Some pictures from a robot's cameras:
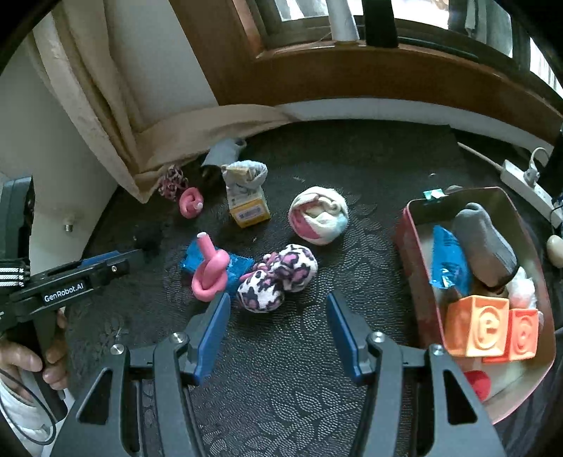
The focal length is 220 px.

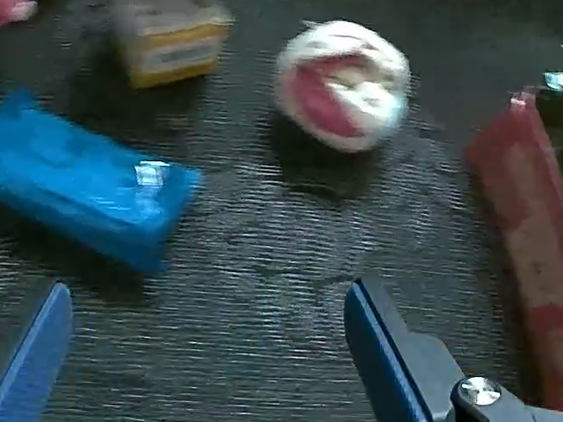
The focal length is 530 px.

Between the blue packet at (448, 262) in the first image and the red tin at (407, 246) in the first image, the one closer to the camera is the blue packet.
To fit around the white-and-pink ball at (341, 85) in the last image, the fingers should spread 0.07m.
